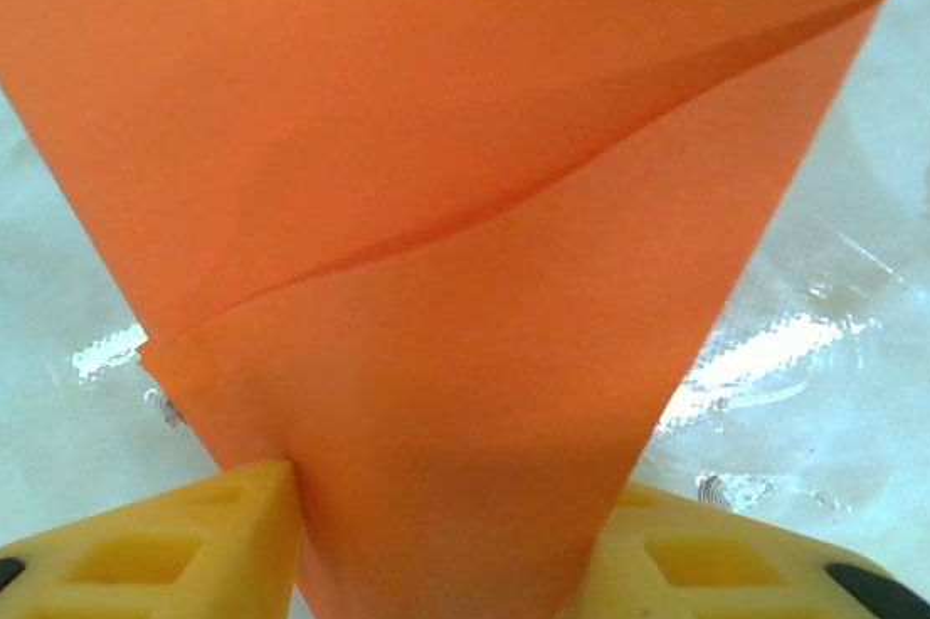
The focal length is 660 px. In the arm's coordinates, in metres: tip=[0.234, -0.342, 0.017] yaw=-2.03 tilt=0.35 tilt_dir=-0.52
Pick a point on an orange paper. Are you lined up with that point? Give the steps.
Orange paper: at (444, 180)
Where the gripper would land: (423, 494)
Offset right in the image ≈ 0.002 m
Offset up in the image ≈ 0.045 m
Image right, in the arm's axes = (cos(yaw), sin(yaw)) = (cos(-2.03), sin(-2.03)) = (-0.443, -0.896)
Image up, in the arm's axes = (-sin(yaw), cos(yaw)) = (0.896, -0.443)
Move = offset right * image right + offset up * image up = 0.002 * (-0.443, -0.896) + 0.045 * (0.896, -0.443) = (0.039, -0.022) m
Target = tip + move = (0.234, -0.342) + (0.039, -0.022) = (0.273, -0.364) m
Length of the move = sqrt(0.039^2 + (-0.022)^2) = 0.045 m
Lined up (within 0.02 m)? 0.045 >= 0.02, so no
